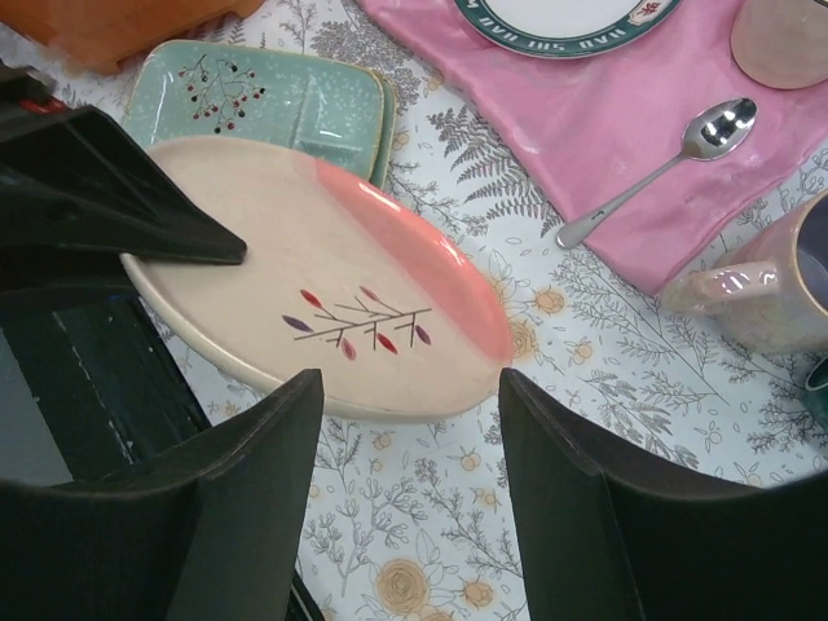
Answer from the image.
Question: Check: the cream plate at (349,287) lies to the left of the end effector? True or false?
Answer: true

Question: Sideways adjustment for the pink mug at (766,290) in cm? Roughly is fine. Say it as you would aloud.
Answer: nineteen centimetres right

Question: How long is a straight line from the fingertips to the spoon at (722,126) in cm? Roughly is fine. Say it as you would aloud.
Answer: thirty-five centimetres

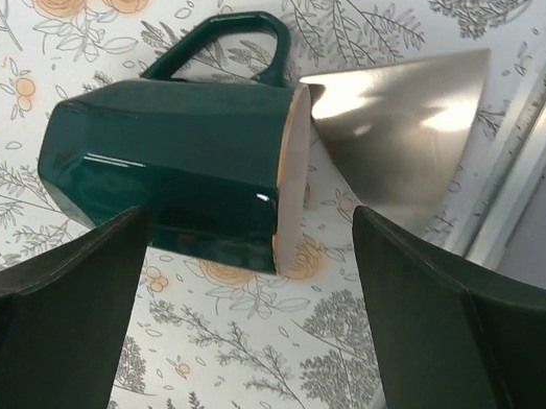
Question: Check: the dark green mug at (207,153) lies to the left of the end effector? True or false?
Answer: true

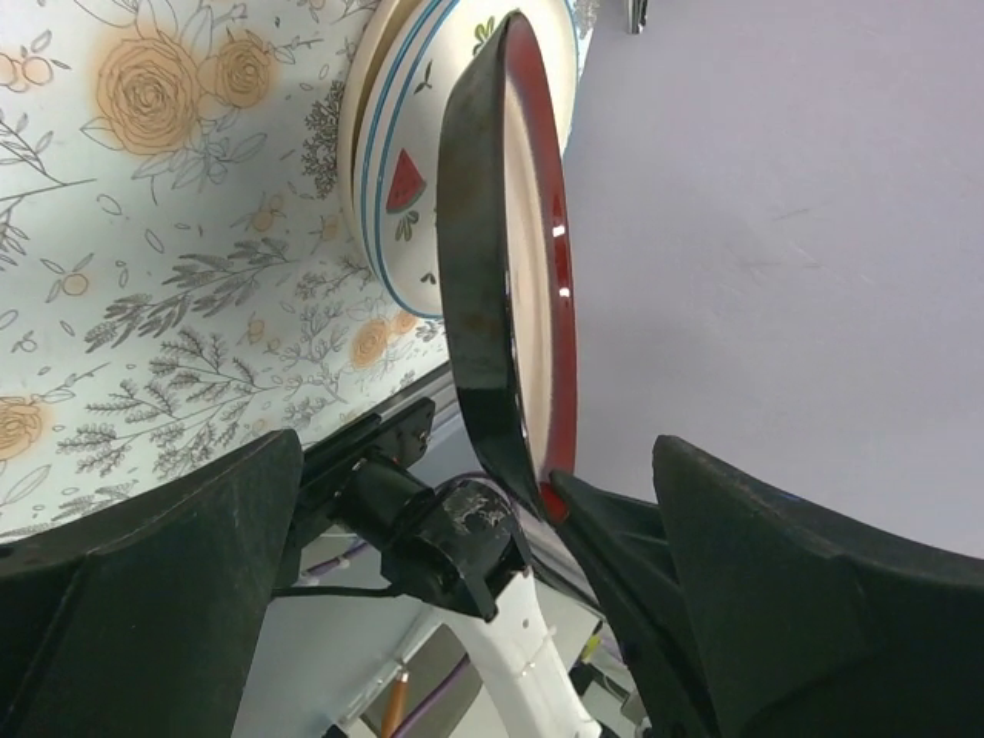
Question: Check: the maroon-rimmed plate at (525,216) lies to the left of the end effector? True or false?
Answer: false

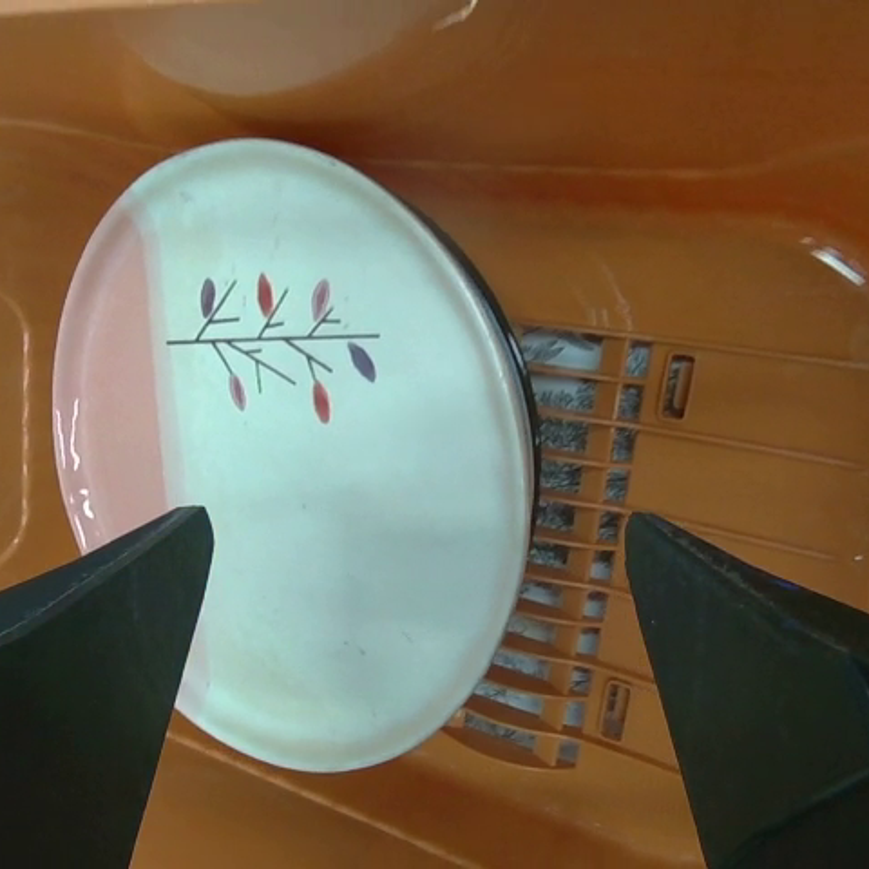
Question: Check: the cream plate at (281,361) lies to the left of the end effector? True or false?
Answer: true

